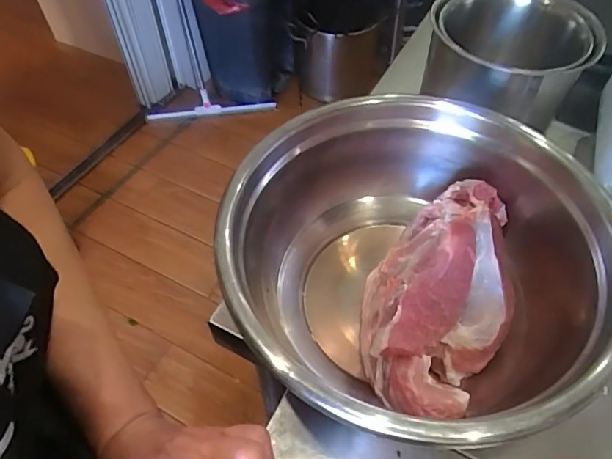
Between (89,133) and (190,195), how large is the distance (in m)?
0.401

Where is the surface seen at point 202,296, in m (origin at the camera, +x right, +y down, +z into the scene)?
(-0.272, 0.176, 1.252)

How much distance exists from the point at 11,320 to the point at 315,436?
0.257m

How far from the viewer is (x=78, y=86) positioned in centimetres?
155.9

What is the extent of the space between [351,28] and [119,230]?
0.935 metres

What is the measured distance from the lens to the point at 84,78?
1.590 metres

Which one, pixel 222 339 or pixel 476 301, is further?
pixel 222 339

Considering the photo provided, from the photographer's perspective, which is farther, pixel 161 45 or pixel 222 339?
pixel 161 45

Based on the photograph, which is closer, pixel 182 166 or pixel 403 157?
pixel 403 157

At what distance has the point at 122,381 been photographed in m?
0.336

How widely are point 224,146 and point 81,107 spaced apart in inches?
18.45

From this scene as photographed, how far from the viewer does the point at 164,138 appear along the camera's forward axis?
5.078ft

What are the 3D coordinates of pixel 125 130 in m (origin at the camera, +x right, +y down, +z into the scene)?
(-0.577, -0.319, 1.530)

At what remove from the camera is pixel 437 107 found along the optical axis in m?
0.415

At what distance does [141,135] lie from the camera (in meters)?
1.534

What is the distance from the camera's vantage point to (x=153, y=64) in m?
1.530

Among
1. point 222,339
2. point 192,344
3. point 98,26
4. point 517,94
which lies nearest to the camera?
point 222,339

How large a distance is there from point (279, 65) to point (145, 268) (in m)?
0.747

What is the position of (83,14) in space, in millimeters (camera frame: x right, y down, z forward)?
(-781, -755, 1674)

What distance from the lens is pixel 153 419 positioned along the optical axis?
0.336m

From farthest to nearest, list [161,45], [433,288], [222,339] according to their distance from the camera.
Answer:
1. [161,45]
2. [222,339]
3. [433,288]

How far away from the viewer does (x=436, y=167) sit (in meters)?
0.457

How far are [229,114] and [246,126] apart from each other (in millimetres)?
74
